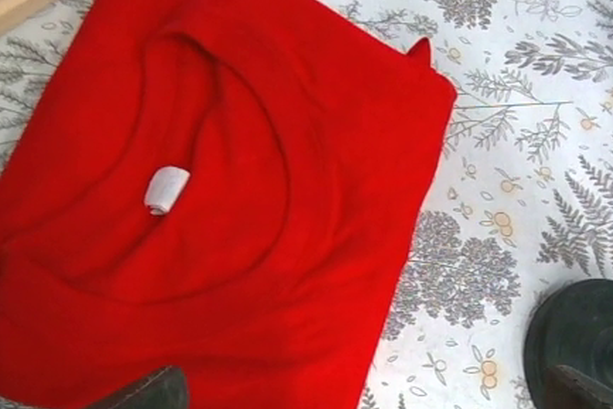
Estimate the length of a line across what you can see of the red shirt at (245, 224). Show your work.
True span ≈ 19.7 cm
Opposite edges: (22, 138), (395, 283)
Span in pixels = √((395 - 22)² + (283 - 138)²) = 400 px
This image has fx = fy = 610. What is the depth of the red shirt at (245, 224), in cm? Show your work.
Distance from the camera = focal length × true span / span in pixels = 610 × 19.7 / 400 = 30.0 cm
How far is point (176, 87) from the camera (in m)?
0.311
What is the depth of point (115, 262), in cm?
28.7
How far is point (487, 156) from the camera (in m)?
0.394
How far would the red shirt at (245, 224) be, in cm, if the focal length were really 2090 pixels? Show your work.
Distance from the camera = focal length × true span / span in pixels = 2090 × 19.7 / 400 = 102.9 cm
